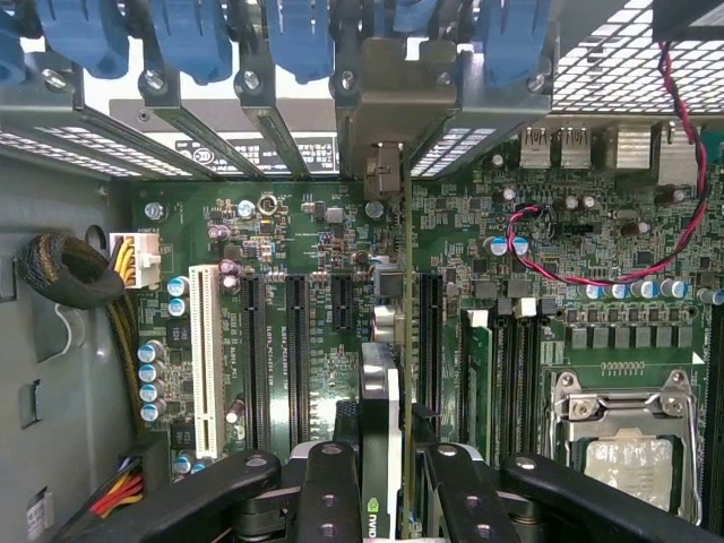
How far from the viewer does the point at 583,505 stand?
8.6cm

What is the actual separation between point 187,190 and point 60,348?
0.083 meters

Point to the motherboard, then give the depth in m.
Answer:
(294, 226), 0.205 m

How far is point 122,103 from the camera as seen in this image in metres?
0.098

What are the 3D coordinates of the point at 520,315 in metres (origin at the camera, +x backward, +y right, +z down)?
(-0.194, 0.070, 0.017)

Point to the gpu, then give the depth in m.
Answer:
(391, 328), 0.147 m

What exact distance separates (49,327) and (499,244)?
0.184m

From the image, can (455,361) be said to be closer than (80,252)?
No

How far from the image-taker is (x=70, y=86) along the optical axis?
0.305ft

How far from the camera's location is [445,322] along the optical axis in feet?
0.688

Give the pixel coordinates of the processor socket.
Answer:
(622, 441)

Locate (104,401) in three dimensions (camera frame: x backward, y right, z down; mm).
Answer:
(-190, -110, 54)

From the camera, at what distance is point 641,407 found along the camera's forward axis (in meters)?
0.213

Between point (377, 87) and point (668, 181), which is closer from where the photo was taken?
point (377, 87)

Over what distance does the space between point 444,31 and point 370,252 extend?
0.123m

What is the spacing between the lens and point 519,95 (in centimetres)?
9.6

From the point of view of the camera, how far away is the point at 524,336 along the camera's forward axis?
0.210m

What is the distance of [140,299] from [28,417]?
6.8cm

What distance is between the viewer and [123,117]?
0.343ft

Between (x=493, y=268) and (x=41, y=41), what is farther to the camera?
(x=493, y=268)
